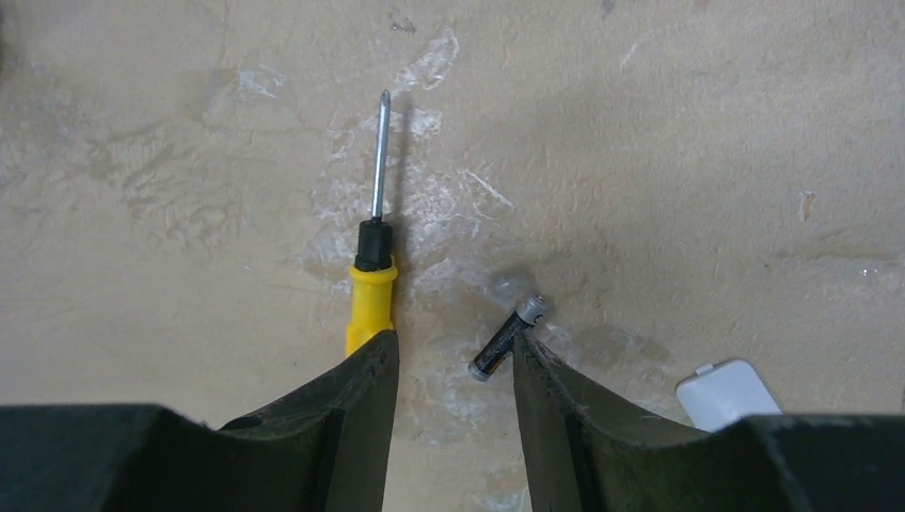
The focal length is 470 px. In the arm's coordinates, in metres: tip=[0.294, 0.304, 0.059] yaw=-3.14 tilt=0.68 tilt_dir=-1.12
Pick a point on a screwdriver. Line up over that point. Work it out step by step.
Screwdriver: at (371, 272)
Where the gripper would land: (489, 308)
Gap right in the image ≈ -0.041 m
Gap up in the image ≈ 0.015 m
Image right, in the arm's axes = (cos(yaw), sin(yaw)) = (cos(-3.14), sin(-3.14)) = (-1.000, -0.002)
Image up, in the arm's axes = (-sin(yaw), cos(yaw)) = (0.002, -1.000)
Move = gap right * image right + gap up * image up = -0.041 * (-1.000, -0.002) + 0.015 * (0.002, -1.000) = (0.041, -0.015) m
Goal = tip + move = (0.294, 0.304) + (0.041, -0.015) = (0.335, 0.289) m
Length of the move = sqrt(0.041^2 + (-0.015)^2) = 0.044 m
Lined up to begin with (within 0.02 m)? 0.044 >= 0.02, so no
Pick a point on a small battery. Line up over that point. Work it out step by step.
Small battery: at (526, 317)
Where the gripper would land: (489, 308)
Gap right in the image ≈ 0.017 m
Gap up in the image ≈ 0.001 m
Image right, in the arm's axes = (cos(yaw), sin(yaw)) = (cos(-3.14), sin(-3.14)) = (-1.000, -0.002)
Image up, in the arm's axes = (-sin(yaw), cos(yaw)) = (0.002, -1.000)
Move = gap right * image right + gap up * image up = 0.017 * (-1.000, -0.002) + 0.001 * (0.002, -1.000) = (-0.017, -0.001) m
Goal = tip + move = (0.294, 0.304) + (-0.017, -0.001) = (0.277, 0.303) m
Length of the move = sqrt((-0.017)^2 + (-0.001)^2) = 0.017 m
Lined up to begin with (within 0.02 m)? 0.017 < 0.02, so yes
